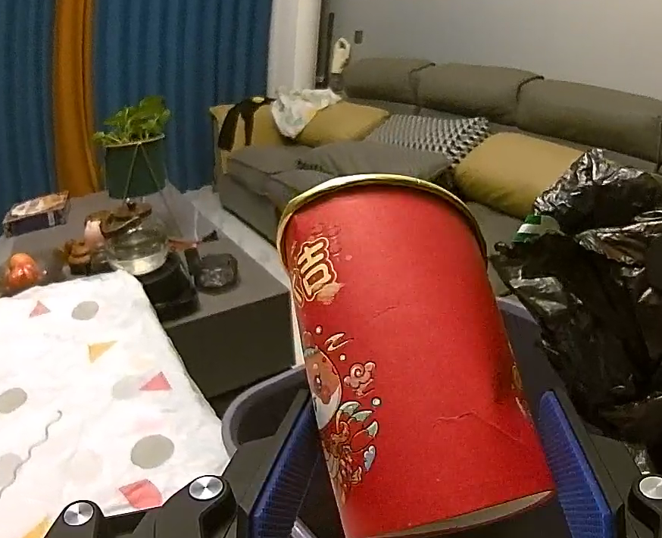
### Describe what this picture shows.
A gripper holds a red paper container with a gold rim over a grey bin in a living room with a grey sofa, a low table and blue curtains.

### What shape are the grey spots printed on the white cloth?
Round, like circles

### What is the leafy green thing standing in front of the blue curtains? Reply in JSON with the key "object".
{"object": "potted plant"}

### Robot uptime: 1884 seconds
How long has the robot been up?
The robot has been up for 1884 seconds.

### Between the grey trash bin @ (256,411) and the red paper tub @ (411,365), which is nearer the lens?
red paper tub

